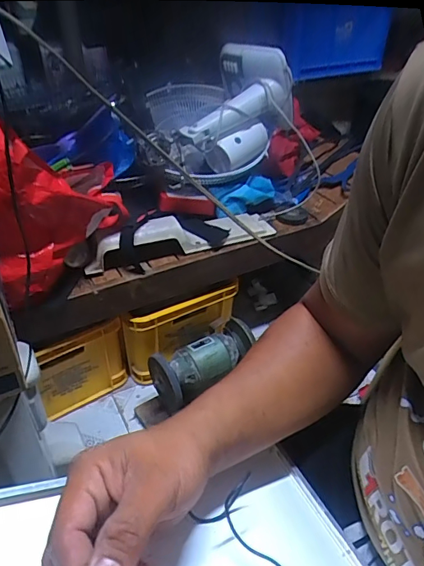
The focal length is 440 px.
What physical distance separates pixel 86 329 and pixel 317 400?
2.617ft

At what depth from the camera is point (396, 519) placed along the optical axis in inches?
13.05

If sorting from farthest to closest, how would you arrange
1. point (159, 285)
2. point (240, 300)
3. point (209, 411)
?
point (240, 300) → point (159, 285) → point (209, 411)

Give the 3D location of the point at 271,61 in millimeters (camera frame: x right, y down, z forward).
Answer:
(151, -560, 1112)

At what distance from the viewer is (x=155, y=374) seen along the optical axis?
1.140 m

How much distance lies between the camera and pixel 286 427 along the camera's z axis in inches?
15.76

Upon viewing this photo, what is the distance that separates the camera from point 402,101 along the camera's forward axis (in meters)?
0.282

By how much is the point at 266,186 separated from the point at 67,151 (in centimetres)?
56.9

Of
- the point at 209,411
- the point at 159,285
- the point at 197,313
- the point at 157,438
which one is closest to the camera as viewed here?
the point at 157,438

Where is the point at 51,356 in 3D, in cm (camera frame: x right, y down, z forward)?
(-39.5, 18.0, 108.1)

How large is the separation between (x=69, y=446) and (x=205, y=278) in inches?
20.94

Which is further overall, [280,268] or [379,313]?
[280,268]

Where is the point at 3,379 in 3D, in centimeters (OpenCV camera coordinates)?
(-26.4, 12.2, 55.6)

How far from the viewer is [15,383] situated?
0.571 m

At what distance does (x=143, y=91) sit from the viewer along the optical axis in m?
1.280

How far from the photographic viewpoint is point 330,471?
0.440 meters

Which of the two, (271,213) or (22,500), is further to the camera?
(271,213)

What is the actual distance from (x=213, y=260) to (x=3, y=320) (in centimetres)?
71.4

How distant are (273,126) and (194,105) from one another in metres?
0.319

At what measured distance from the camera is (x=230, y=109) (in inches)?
44.34

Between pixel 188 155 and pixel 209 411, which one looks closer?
pixel 209 411

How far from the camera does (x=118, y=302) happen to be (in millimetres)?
1100

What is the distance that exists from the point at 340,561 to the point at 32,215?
762 mm
